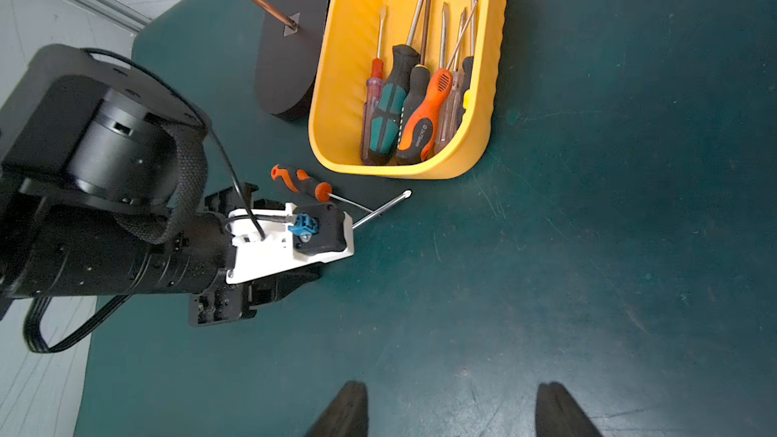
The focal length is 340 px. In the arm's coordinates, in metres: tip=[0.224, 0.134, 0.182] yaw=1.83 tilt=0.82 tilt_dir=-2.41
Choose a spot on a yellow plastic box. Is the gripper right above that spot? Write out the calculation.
Yellow plastic box: pixel (483, 72)
Spot straight below the gripper: (546, 343)
Offset right in the image ≈ -0.025 m
Offset up in the image ≈ 0.190 m
Image right, in the arm's axes = (cos(yaw), sin(yaw)) = (cos(1.83), sin(1.83)) = (-0.256, 0.967)
Image up, in the arm's axes = (-sin(yaw), cos(yaw)) = (-0.967, -0.256)
Move = offset right * image right + offset up * image up = -0.025 * (-0.256, 0.967) + 0.190 * (-0.967, -0.256) = (-0.177, -0.073) m
Target = tip + move = (0.224, 0.134) + (-0.177, -0.073) = (0.047, 0.061) m
Distance to move = sqrt((-0.177)^2 + (-0.073)^2) = 0.191 m
Lined up (within 0.02 m)? 0.191 >= 0.02, so no
